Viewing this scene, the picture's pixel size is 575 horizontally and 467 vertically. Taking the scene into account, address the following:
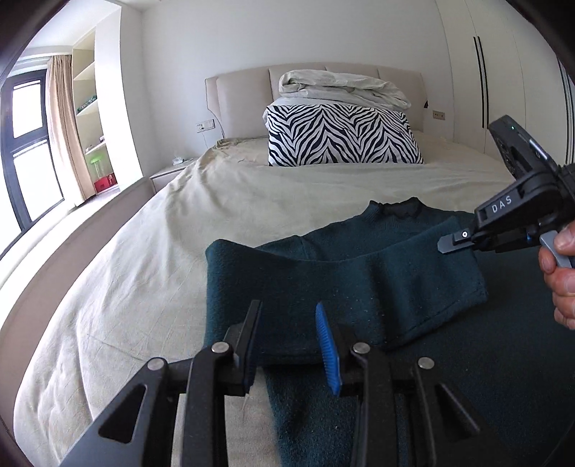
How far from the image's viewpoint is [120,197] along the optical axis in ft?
3.716

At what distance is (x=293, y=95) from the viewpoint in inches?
31.36

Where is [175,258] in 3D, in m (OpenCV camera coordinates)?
(-0.173, 0.015, 0.307)

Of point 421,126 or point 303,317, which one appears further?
point 421,126

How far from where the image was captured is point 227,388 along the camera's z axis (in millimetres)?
62

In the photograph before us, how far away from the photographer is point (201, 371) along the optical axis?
0.201ft

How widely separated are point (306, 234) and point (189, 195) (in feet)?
1.328

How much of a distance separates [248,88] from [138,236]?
59.57 inches

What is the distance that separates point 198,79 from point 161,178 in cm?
92.4

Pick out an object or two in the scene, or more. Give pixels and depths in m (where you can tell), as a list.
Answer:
- folded duvet (341, 86): 0.735 m
- zebra-print pillow (341, 136): 0.680 m
- beige bedsheet (161, 251): 0.326 m
- dark teal knit sweater (359, 280)

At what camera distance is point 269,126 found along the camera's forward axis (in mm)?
725

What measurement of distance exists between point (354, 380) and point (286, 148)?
751mm

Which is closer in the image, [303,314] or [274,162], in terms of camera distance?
[303,314]

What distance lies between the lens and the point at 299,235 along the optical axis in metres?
0.331

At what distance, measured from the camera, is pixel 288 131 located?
69.3 cm

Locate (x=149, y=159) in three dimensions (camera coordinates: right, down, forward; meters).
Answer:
(-1.203, -0.767, 1.510)

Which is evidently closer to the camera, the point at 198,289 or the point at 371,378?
the point at 371,378

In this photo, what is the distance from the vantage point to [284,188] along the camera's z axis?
0.510 meters
